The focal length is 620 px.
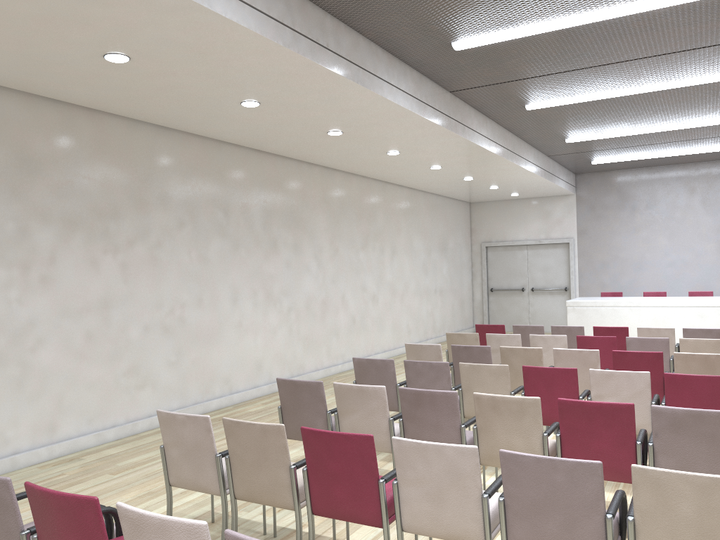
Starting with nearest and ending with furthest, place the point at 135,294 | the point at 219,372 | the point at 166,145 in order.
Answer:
1. the point at 135,294
2. the point at 166,145
3. the point at 219,372

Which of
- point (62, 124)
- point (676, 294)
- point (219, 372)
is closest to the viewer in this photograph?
point (62, 124)

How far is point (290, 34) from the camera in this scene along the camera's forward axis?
4.96 meters

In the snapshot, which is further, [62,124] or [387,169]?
[387,169]

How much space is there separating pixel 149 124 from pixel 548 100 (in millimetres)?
5245

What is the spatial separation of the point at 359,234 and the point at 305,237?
5.84ft

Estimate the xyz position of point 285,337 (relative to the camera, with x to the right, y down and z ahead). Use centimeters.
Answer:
(-112, 102, 944)

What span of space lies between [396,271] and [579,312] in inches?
144

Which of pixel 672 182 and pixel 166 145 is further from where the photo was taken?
pixel 672 182

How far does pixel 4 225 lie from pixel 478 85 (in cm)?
550

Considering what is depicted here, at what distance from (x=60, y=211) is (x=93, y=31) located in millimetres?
2330

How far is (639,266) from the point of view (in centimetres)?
1487

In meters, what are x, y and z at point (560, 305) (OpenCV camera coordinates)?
(5.10, 0.89, 15.85)

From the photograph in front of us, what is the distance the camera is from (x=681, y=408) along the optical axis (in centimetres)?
357

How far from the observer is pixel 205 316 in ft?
26.1

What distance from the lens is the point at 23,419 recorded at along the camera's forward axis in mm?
5824

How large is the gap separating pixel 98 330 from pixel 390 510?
173 inches

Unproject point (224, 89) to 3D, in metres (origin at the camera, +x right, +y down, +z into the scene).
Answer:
(-1.30, -1.73, 5.97)

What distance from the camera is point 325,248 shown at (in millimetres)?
10494

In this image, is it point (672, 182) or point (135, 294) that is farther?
point (672, 182)

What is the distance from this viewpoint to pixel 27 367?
5871 millimetres

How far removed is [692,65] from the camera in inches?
285

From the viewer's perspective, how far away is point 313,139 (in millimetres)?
8312
